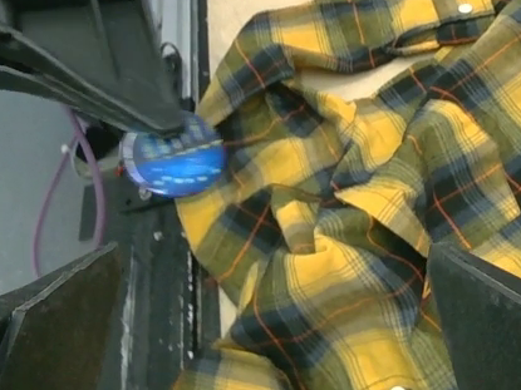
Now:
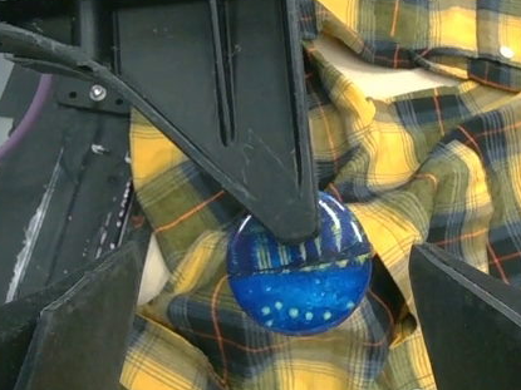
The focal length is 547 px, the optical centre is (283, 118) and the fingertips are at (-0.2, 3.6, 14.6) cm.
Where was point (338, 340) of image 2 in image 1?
[365, 302]
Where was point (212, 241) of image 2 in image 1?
[257, 267]
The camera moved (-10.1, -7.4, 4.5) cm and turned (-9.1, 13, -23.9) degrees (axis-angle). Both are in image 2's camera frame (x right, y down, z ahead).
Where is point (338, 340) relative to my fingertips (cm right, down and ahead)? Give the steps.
In image 1: (365, 302)
Lens distortion: small
Without the rotation = (365, 302) rotated by (9.1, -13, 23.9) degrees = (181, 204)
Shift in x = 181 - 338 = -157 px
Pixels from centre = 181 - 283 = -102 px
Depth = (focal length · move right - pixels from centre · move ahead) / shift = (547 · (-10.1) - (-102) · 4.5) / (-157) = (-5524.7 - (-459)) / (-157) = -5065.7 / (-157) = 32.3 cm
Right of the camera = (x - centre x) · depth / focal length = (338 - 283) · 32.3 / 547 = 3.2 cm
Down from the camera = (y - centre y) · depth / focal length = (340 - 118) · 32.3 / 547 = 13.1 cm
Offset = (right, down, depth) - fingertips = (3.2, 13.1, 32.3) - (-0.2, 3.6, 14.6) = (3.4, 9.5, 17.7) cm
Between the fingers? no
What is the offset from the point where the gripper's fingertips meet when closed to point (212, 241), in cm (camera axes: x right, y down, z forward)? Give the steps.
In image 1: (257, 267)
Lens distortion: small
Without the rotation = (257, 267) rotated by (9.1, -13, 23.9) degrees = (92, 134)
Shift in x = 92 - 212 = -120 px
Pixels from centre = 92 - 283 = -191 px
Depth = (focal length · move right - pixels from centre · move ahead) / shift = (547 · (-10.1) - (-191) · 4.5) / (-120) = (-5524.7 - (-859.5)) / (-120) = -4665.2 / (-120) = 38.9 cm
Right of the camera = (x - centre x) · depth / focal length = (212 - 283) · 38.9 / 547 = -5.0 cm
Down from the camera = (y - centre y) · depth / focal length = (241 - 118) · 38.9 / 547 = 8.7 cm
Offset = (right, down, depth) - fingertips = (-5.0, 8.7, 38.9) - (-0.2, 3.6, 14.6) = (-4.8, 5.1, 24.3) cm
Between the fingers? no
